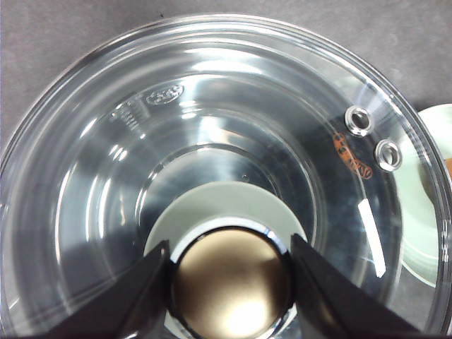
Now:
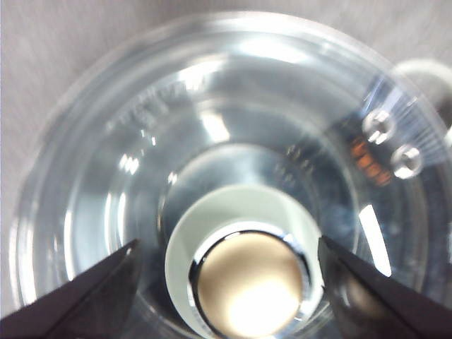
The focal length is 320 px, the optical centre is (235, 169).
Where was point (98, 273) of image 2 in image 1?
on the gripper
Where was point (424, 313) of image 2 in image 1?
on the gripper
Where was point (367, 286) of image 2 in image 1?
on the gripper
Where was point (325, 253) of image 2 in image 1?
on the gripper
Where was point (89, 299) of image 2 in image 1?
on the gripper
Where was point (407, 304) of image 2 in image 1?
on the gripper
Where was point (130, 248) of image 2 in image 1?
on the gripper
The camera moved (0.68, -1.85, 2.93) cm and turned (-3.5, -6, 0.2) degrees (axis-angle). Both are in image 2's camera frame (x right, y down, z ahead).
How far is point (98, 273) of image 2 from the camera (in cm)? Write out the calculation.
In image 1: it moves with the camera, so can't triangulate
Depth ≈ 9.6 cm
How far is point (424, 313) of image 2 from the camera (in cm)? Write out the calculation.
In image 1: it moves with the camera, so can't triangulate
Depth ≈ 7.4 cm
